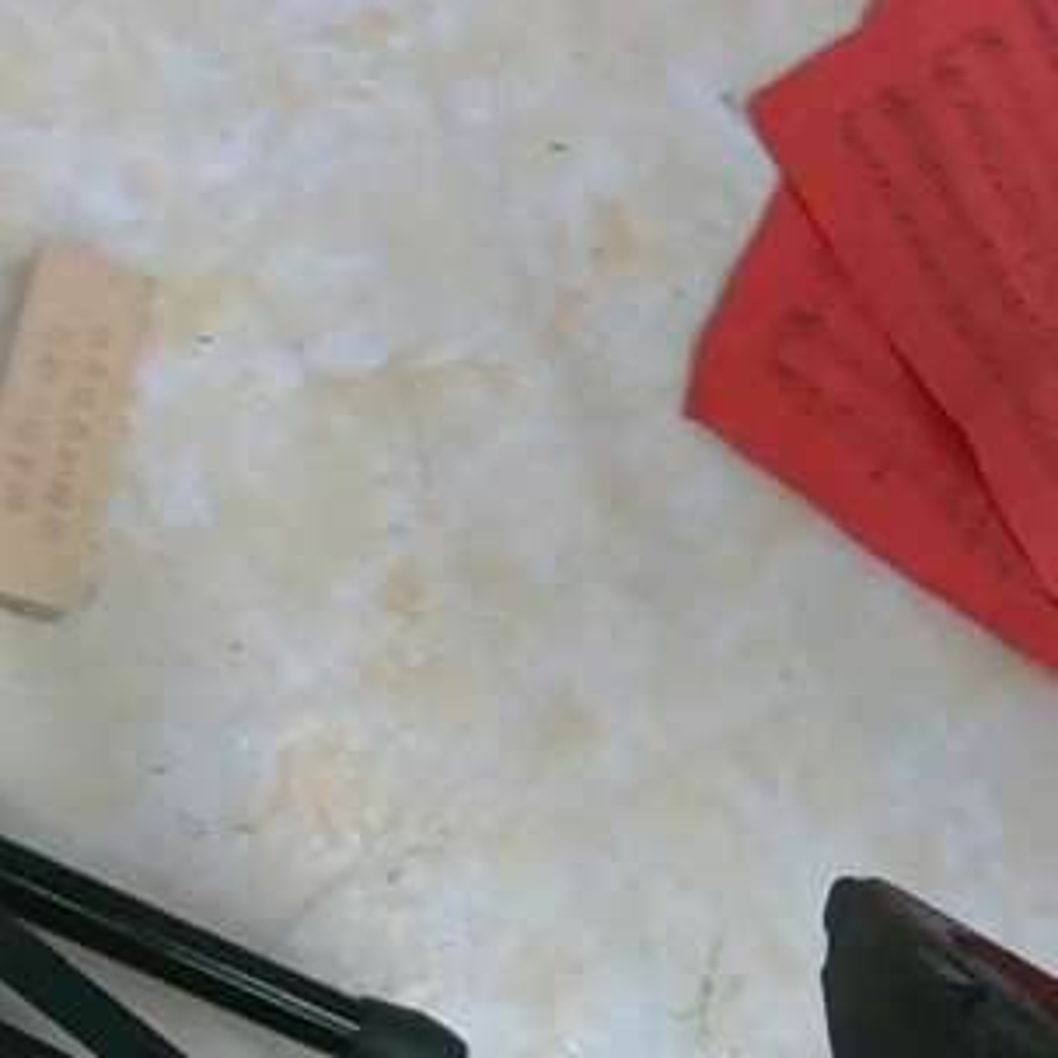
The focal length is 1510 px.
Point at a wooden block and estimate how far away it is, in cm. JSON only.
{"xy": [78, 340], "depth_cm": 30.9}
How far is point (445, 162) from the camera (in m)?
0.364
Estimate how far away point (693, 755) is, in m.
0.368
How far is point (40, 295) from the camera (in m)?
0.308
